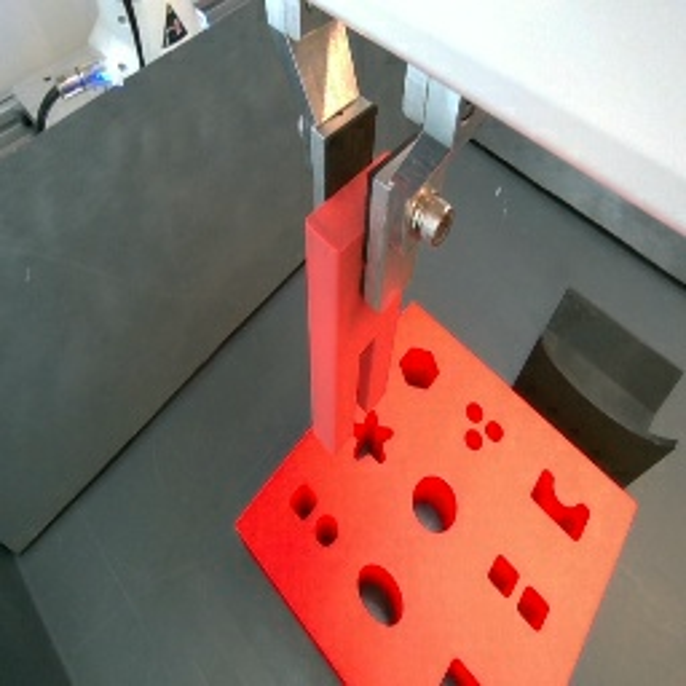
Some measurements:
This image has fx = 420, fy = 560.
Say which is more distant from the camera: the surface at 631,430 or the peg at 347,312.
the surface at 631,430

How far is the surface at 223,151 from where the picture was taken?
41.9 cm

The surface at 365,416: less than 60 cm from camera?
yes

For the surface at 344,199 and the surface at 376,68, whose distance to the camera is larger?
the surface at 376,68

So how far away from us is the surface at 416,547 in this picture?
31.8 cm

What's the distance to the surface at 111,100 from the camera position?
33.0 cm

